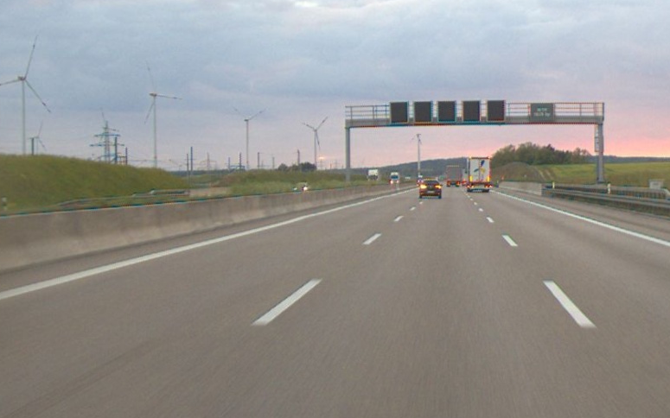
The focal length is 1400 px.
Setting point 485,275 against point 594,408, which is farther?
point 485,275

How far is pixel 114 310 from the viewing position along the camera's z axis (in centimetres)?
1624

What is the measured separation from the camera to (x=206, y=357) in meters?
12.0

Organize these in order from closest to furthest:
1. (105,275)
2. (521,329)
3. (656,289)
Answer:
(521,329)
(656,289)
(105,275)

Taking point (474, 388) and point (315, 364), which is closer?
point (474, 388)

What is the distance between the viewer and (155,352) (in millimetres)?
12321

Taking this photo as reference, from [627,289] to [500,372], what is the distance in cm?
863

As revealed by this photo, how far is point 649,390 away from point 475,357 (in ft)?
7.70

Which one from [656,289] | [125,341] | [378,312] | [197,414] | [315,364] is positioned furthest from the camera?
[656,289]

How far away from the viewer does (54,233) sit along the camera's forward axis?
983 inches

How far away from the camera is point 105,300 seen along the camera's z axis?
17.5m

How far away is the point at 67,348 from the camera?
12.7 metres

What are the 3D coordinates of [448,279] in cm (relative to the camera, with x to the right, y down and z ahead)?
(171, 102, 2098)

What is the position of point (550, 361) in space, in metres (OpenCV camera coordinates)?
(1.82, 1.23, 11.71)

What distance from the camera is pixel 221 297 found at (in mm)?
17875

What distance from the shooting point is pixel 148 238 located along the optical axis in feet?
104

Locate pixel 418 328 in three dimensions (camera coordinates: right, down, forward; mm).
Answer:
(852, 1165, 14220)

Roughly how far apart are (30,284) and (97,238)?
8.11 m

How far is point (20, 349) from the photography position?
12642mm

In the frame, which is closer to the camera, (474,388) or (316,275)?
(474,388)

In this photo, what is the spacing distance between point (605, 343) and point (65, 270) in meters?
11.8

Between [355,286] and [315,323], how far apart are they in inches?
195

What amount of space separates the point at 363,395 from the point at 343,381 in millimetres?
777
